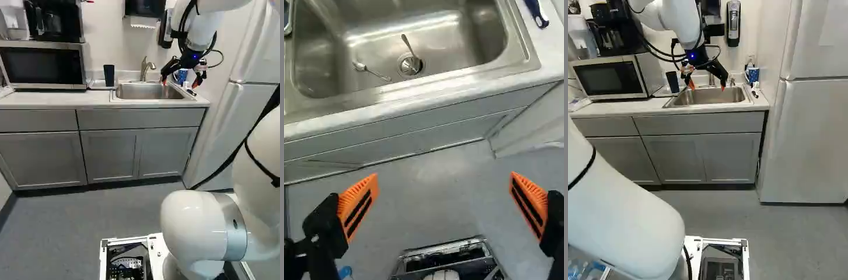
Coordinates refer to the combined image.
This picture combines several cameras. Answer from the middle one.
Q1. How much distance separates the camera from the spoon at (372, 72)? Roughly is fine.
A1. Roughly 26 in.

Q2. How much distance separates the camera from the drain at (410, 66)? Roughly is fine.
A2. Roughly 26 in.

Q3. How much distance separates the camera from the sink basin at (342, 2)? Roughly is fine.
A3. Roughly 22 in.

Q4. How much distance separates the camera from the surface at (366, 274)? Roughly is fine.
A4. Roughly 45 in.

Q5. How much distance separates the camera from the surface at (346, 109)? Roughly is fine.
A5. Roughly 16 in.

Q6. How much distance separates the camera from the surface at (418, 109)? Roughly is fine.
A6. Roughly 16 in.

